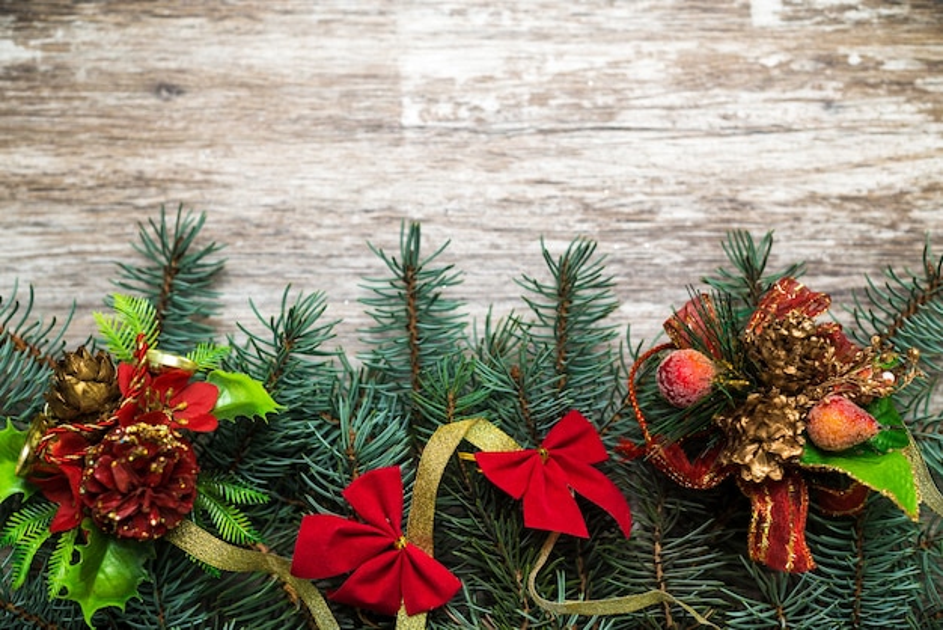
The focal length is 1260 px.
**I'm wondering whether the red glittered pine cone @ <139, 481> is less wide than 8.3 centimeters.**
yes

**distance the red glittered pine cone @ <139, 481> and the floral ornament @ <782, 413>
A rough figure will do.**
26 centimeters

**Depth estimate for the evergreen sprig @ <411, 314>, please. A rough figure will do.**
56 centimeters

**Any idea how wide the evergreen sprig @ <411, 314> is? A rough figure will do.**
4 centimeters

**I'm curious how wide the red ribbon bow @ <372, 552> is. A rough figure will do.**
6 centimeters

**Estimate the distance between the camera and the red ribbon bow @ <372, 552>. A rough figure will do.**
51 centimeters

